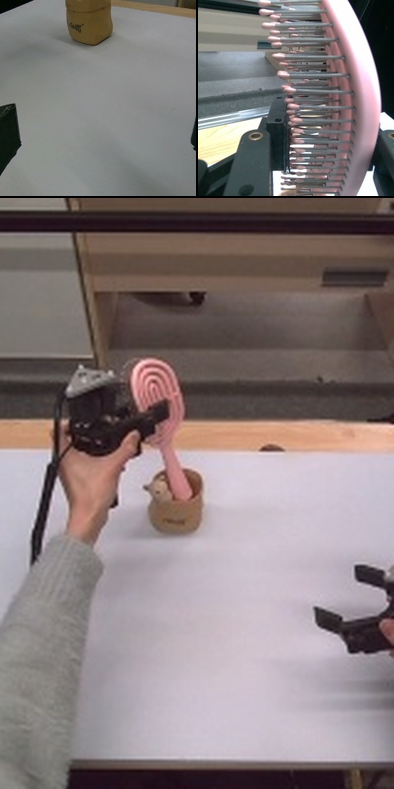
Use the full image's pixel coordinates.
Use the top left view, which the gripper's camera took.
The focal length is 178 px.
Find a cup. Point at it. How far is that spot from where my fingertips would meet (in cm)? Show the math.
Where the fingertips would meet: pixel (102, 108), depth ≈ 11.2 cm
Cup: pixel (87, 21), depth ≈ 28.4 cm
Forward = object depth − fingertip depth = 28.4 − 11.2 = 17.2 cm
Right of the fingertips ≈ -1.0 cm
Down from the fingertips ≈ -12.9 cm
Straight-line distance = √(forward² + right² + down²) = √(17.2² + (-1.0)² + (-12.9)²) = 21.5 cm
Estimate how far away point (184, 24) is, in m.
0.32
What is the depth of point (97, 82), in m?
0.24
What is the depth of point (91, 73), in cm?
25.8
